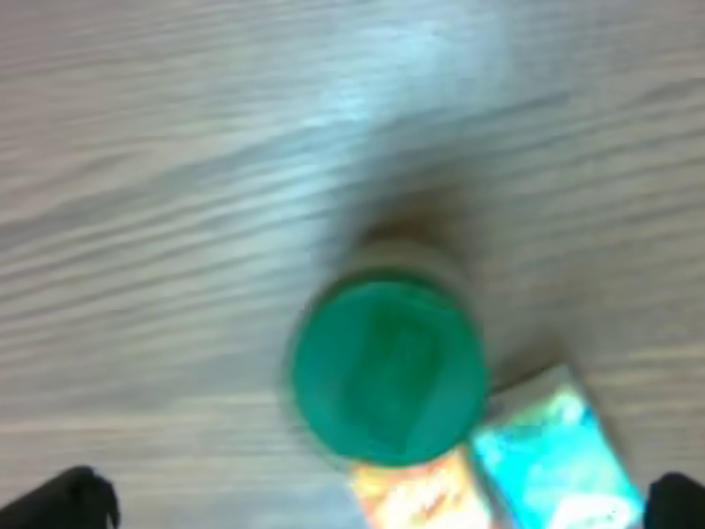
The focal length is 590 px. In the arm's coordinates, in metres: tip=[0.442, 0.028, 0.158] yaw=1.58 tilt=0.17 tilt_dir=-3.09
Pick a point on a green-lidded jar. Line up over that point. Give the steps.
Green-lidded jar: pixel (386, 377)
Spot straight below the gripper: (395, 328)
Offset right in the picture ≈ -0.002 m
Offset up in the picture ≈ -0.016 m
Picture right, in the arm's axes = (cos(yaw), sin(yaw)) = (cos(1.58), sin(1.58)) = (-0.009, 1.000)
Picture up, in the arm's axes = (-sin(yaw), cos(yaw)) = (-1.000, -0.009)
Move = offset right * picture right + offset up * picture up = -0.002 * (-0.009, 1.000) + (-0.016) * (-1.000, -0.009) = (0.016, -0.002) m
Target = tip + move = (0.442, 0.028) + (0.016, -0.002) = (0.458, 0.026) m
Distance to move = sqrt(0.016^2 + (-0.002)^2) = 0.016 m
Lined up before moving (within 0.02 m)? 0.016 < 0.02, so yes
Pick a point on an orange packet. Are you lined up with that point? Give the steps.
Orange packet: pixel (423, 502)
Spot straight below the gripper: (395, 328)
Offset right in the picture ≈ 0.012 m
Offset up in the picture ≈ -0.098 m
Picture right, in the arm's axes = (cos(yaw), sin(yaw)) = (cos(1.58), sin(1.58)) = (-0.009, 1.000)
Picture up, in the arm's axes = (-sin(yaw), cos(yaw)) = (-1.000, -0.009)
Move = offset right * picture right + offset up * picture up = 0.012 * (-0.009, 1.000) + (-0.098) * (-1.000, -0.009) = (0.098, 0.013) m
Target = tip + move = (0.442, 0.028) + (0.098, 0.013) = (0.540, 0.041) m
Distance to move = sqrt(0.098^2 + 0.013^2) = 0.099 m
Lined up (within 0.02 m)? 0.099 >= 0.02, so no
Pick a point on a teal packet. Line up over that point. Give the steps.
Teal packet: pixel (544, 452)
Spot straight below the gripper: (395, 328)
Offset right in the picture ≈ 0.062 m
Offset up in the picture ≈ -0.072 m
Picture right, in the arm's axes = (cos(yaw), sin(yaw)) = (cos(1.58), sin(1.58)) = (-0.009, 1.000)
Picture up, in the arm's axes = (-sin(yaw), cos(yaw)) = (-1.000, -0.009)
Move = offset right * picture right + offset up * picture up = 0.062 * (-0.009, 1.000) + (-0.072) * (-1.000, -0.009) = (0.071, 0.063) m
Target = tip + move = (0.442, 0.028) + (0.071, 0.063) = (0.513, 0.091) m
Distance to move = sqrt(0.071^2 + 0.063^2) = 0.095 m
Lined up before moving (within 0.02 m)? 0.095 >= 0.02, so no
